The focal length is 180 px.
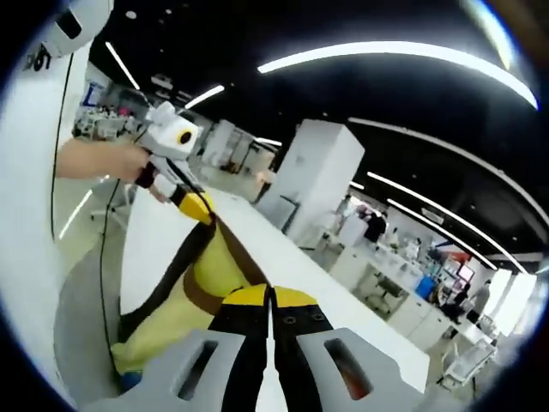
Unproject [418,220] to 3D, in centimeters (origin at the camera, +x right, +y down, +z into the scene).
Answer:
(616.4, 55.4, 578.7)

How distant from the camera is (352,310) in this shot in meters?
0.82

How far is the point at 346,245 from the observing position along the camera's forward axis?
7.996ft

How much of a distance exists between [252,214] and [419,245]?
5.75m

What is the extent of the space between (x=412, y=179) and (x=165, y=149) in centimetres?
521.1

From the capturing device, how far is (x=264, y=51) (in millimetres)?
2074

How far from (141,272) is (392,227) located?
26.472 feet

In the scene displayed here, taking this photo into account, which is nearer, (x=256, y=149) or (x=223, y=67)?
(x=223, y=67)

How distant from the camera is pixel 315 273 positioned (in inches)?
43.75

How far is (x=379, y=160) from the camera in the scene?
3989 mm

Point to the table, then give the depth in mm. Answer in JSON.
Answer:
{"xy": [326, 293], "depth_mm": 917}

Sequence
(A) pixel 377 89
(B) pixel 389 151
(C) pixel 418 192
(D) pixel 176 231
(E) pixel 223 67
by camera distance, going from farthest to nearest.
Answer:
(C) pixel 418 192 > (B) pixel 389 151 > (E) pixel 223 67 > (A) pixel 377 89 > (D) pixel 176 231

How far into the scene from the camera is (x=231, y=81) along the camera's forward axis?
11.484 feet

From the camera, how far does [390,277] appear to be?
6.025 feet

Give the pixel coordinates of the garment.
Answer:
(184, 300)

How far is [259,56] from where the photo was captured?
7.374 feet

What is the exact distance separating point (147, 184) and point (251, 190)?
6337 mm

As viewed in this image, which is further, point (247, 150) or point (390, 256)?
point (247, 150)

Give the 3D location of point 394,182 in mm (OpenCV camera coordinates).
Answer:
(3662, -729, 4494)
